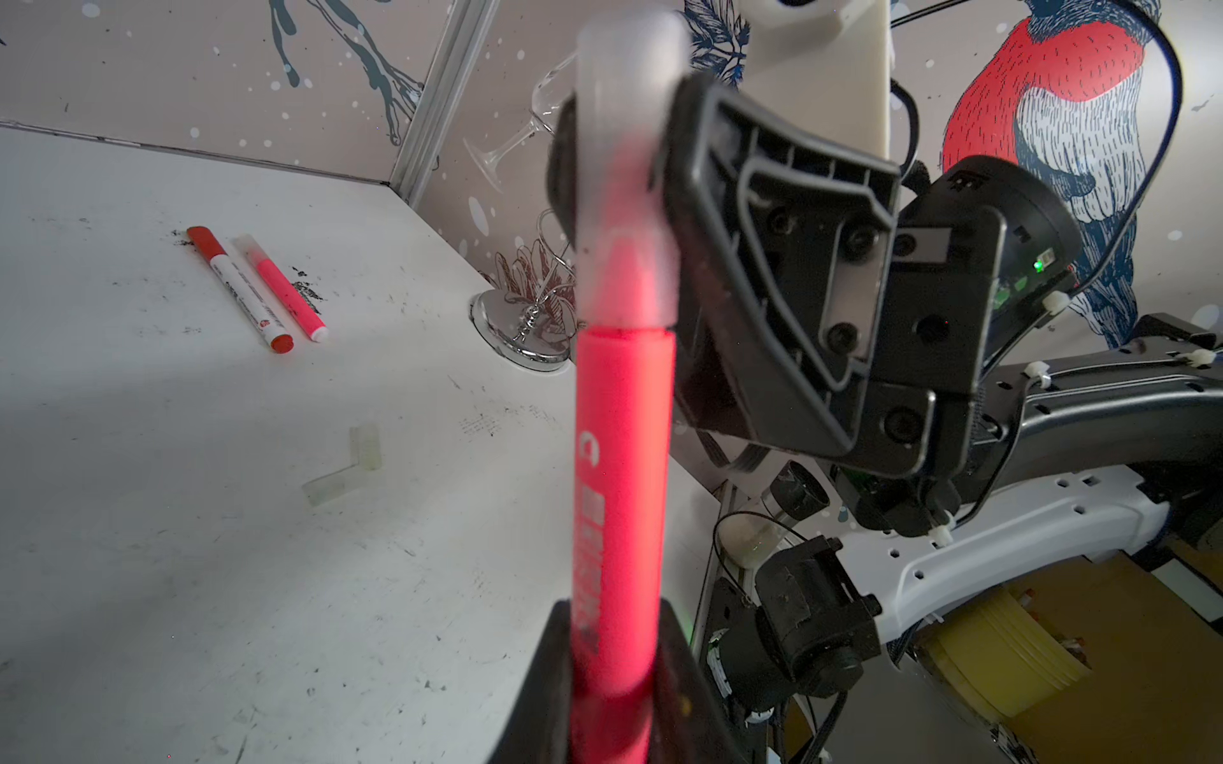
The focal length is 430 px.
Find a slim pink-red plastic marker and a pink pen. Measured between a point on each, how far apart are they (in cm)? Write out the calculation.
Slim pink-red plastic marker: at (630, 46), depth ≈ 5.0 cm
Pink pen: at (290, 298), depth ≈ 38.9 cm
Offset across the image ≈ 29.2 cm
Depth offset = 38.9 − 5.0 = 33.9 cm
Straight-line distance = √(offset across the image² + depth offset²) = √(29.2² + 33.9²) = 44.7 cm
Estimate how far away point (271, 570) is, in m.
0.251
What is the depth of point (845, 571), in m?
0.326
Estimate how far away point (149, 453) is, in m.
0.256
